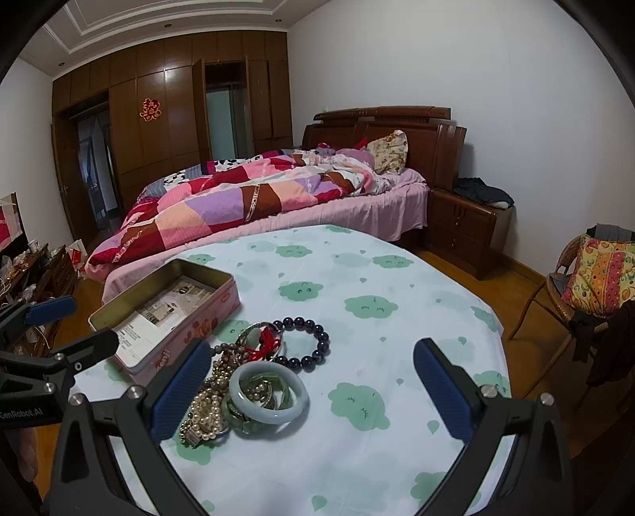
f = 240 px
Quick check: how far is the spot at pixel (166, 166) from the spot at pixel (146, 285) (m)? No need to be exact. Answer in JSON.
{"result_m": 3.13}

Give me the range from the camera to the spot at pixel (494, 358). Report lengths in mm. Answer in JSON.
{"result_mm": 209}

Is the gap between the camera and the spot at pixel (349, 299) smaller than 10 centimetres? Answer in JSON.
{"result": false}

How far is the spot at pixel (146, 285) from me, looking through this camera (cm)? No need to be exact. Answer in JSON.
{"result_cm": 33}

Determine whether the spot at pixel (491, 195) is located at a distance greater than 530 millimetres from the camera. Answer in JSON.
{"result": true}

